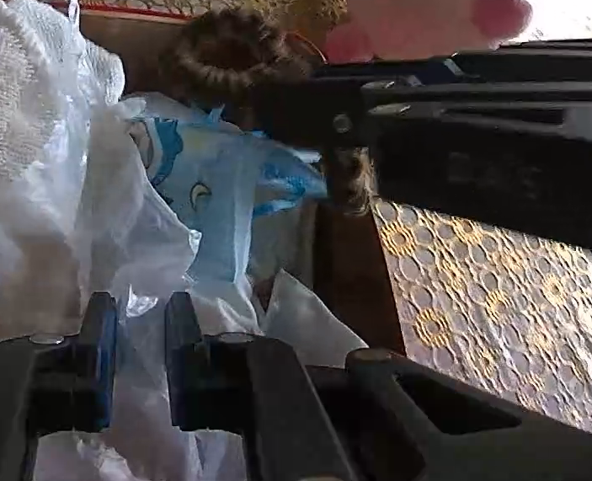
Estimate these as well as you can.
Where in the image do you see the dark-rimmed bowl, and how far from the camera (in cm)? I can't tell, because I don't see any dark-rimmed bowl.
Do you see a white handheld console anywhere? no
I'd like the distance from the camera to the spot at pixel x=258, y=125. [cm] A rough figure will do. Estimated at 18 cm.
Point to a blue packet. x=204, y=178
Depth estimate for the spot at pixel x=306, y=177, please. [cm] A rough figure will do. 19 cm, roughly.
